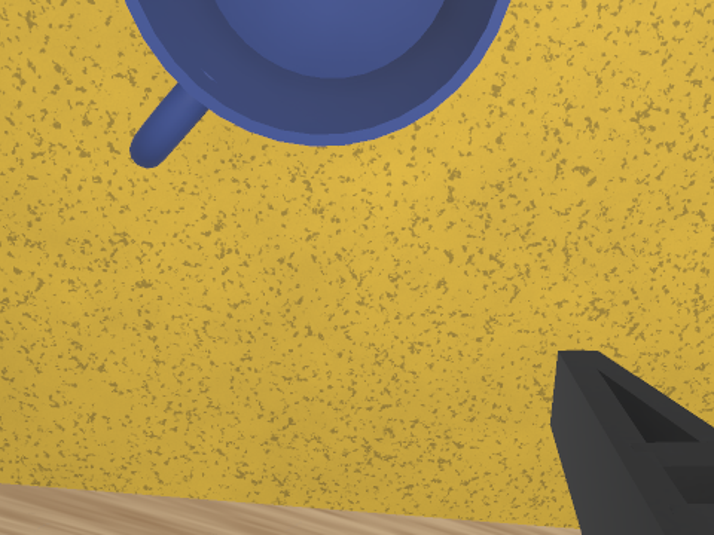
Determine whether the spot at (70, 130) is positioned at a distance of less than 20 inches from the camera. Yes
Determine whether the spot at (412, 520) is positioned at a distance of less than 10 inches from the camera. No
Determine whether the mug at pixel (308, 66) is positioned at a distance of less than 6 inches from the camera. No
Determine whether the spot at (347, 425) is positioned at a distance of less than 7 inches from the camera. No
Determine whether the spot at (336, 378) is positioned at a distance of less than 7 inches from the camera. No
